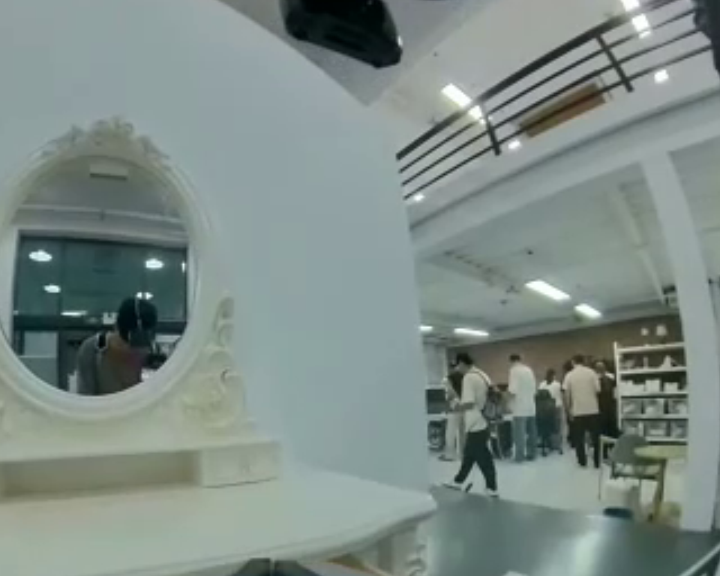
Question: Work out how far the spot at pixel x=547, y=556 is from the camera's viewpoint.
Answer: The z-distance from the camera to the spot at pixel x=547, y=556 is 164.8 cm.

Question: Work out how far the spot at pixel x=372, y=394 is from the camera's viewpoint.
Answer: The z-distance from the camera to the spot at pixel x=372, y=394 is 101.6 cm.

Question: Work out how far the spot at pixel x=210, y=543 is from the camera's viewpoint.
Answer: The z-distance from the camera to the spot at pixel x=210, y=543 is 27.7 cm.

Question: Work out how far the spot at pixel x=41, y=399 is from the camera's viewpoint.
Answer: The z-distance from the camera to the spot at pixel x=41, y=399 is 43.4 cm.

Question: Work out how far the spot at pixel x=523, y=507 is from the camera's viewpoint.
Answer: The z-distance from the camera to the spot at pixel x=523, y=507 is 261.7 cm.

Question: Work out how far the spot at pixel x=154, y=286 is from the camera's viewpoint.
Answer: The z-distance from the camera to the spot at pixel x=154, y=286 is 70.0 cm.

